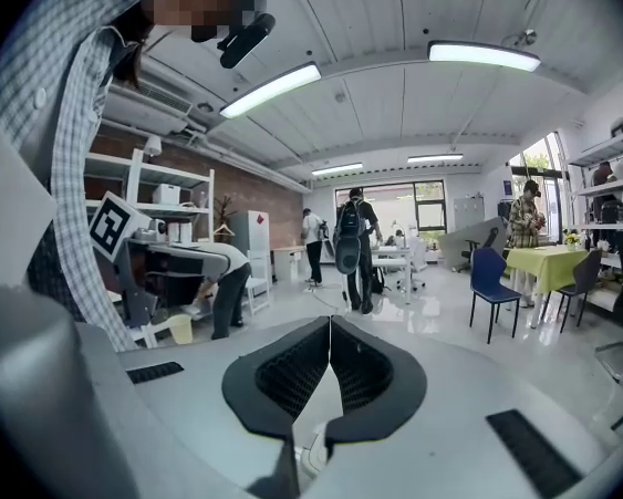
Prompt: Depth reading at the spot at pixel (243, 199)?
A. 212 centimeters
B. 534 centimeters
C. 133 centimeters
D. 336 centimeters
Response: D. 336 centimeters

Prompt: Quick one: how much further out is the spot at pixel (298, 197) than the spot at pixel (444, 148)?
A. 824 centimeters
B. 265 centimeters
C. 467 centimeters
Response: B. 265 centimeters

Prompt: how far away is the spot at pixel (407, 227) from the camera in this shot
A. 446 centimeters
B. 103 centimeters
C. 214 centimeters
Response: A. 446 centimeters

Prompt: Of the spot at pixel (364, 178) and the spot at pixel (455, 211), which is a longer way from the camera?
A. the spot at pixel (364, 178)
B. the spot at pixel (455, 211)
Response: A. the spot at pixel (364, 178)

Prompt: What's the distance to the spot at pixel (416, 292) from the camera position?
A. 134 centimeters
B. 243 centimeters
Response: B. 243 centimeters

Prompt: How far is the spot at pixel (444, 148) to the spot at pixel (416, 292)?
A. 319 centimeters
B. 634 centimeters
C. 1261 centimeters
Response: A. 319 centimeters

